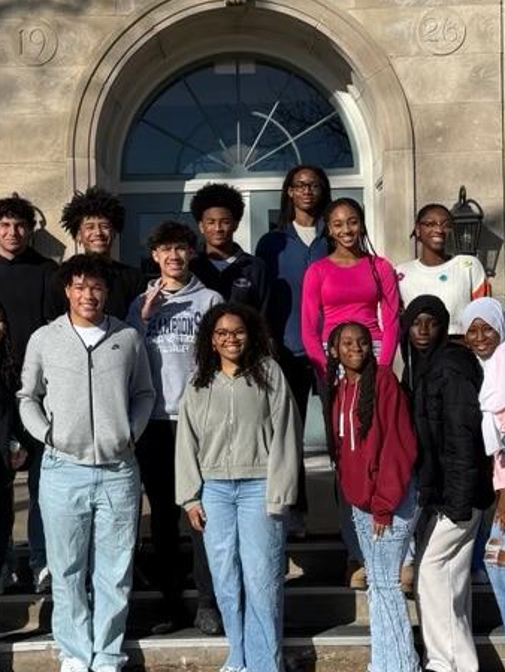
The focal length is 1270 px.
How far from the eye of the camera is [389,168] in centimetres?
1005

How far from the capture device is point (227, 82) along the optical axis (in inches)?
431

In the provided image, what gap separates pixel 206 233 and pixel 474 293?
1.40 metres

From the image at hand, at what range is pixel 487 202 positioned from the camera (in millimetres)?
9973

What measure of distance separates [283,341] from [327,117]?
4.86 m

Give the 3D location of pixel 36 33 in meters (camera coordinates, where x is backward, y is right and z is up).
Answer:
(-9.95, -1.70, 2.38)

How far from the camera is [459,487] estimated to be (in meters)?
5.40

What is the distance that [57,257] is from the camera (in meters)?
9.92

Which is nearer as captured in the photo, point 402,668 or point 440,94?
point 402,668

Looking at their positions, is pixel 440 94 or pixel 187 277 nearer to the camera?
pixel 187 277

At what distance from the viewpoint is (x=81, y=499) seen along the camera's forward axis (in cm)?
545

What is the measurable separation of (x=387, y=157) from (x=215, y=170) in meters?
1.59

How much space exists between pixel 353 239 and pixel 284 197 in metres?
0.54

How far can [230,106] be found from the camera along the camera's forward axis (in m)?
10.9

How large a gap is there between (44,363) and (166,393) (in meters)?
0.63

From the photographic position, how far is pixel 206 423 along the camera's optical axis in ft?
17.9

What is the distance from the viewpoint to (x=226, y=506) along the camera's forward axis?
17.8 feet

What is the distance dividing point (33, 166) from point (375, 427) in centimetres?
537

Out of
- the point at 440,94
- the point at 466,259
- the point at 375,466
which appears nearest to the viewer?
the point at 375,466

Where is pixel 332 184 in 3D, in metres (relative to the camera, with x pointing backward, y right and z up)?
(-10.85, 0.68, 1.29)

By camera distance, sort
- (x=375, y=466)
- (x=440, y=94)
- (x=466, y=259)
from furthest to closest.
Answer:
(x=440, y=94) → (x=466, y=259) → (x=375, y=466)

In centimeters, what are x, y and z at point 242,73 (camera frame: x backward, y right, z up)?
(-1095, -8, 226)

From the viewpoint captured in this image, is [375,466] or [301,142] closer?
[375,466]
